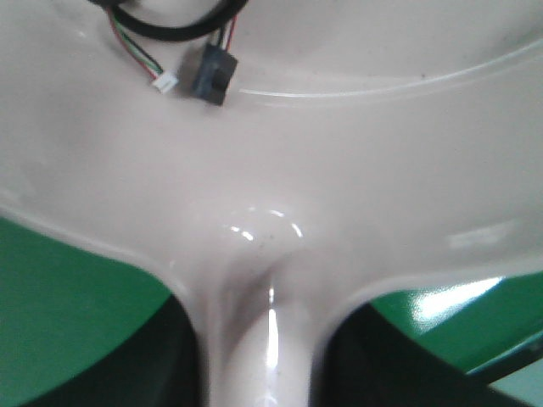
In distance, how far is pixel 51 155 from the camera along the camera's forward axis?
114 millimetres

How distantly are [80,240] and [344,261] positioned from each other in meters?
0.084

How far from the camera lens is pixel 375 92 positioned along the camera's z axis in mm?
136

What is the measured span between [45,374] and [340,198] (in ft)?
0.942

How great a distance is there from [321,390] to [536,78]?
0.105 m

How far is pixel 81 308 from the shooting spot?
0.805ft

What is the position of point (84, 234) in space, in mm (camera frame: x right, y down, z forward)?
(-53, 15, 127)

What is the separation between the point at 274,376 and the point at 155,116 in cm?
8.5

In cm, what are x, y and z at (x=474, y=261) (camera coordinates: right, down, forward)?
(7.4, 2.6, 14.4)

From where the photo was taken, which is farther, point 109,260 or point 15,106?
point 109,260

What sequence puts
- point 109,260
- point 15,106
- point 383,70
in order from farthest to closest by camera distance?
point 109,260 > point 383,70 > point 15,106

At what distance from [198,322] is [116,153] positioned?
58mm

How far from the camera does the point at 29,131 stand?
0.112m

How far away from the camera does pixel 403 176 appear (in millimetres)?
128

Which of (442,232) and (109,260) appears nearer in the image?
(442,232)

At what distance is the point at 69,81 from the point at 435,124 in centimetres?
11.0

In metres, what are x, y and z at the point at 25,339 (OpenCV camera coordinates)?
(-0.153, 0.102, 0.277)

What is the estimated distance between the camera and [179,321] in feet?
0.282

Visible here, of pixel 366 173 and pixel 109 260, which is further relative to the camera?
pixel 109 260

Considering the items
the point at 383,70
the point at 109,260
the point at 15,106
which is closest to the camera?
the point at 15,106

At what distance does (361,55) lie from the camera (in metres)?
0.131

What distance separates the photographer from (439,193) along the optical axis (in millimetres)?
120

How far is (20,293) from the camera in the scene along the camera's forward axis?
0.797 feet
